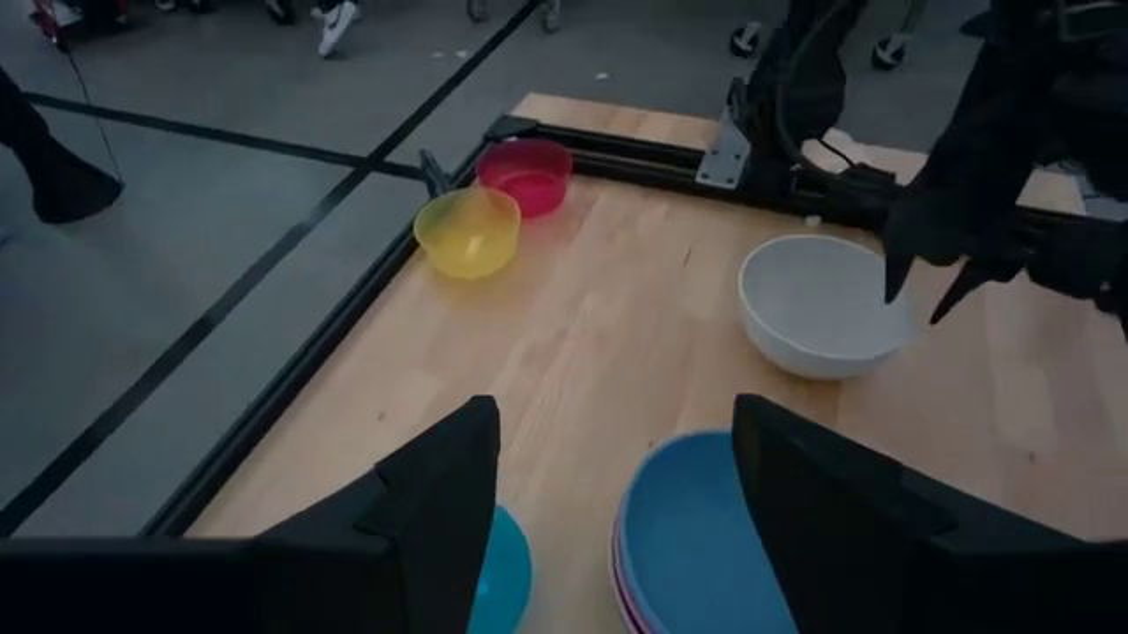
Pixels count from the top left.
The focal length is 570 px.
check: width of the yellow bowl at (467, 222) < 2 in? nope
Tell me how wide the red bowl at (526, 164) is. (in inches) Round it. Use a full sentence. The span of the red bowl at (526, 164) from edge to edge is 5 in.
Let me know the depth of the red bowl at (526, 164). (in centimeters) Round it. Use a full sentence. Measured from the camera, the red bowl at (526, 164) is 76 cm away.
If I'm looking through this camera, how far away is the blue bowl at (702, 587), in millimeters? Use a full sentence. Measured from the camera, the blue bowl at (702, 587) is 347 mm away.
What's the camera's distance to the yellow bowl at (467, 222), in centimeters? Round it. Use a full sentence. The z-distance from the camera to the yellow bowl at (467, 222) is 69 cm.
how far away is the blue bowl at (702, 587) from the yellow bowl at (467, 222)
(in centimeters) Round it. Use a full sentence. Going straight from the yellow bowl at (467, 222) to the blue bowl at (702, 587) covers 49 cm.
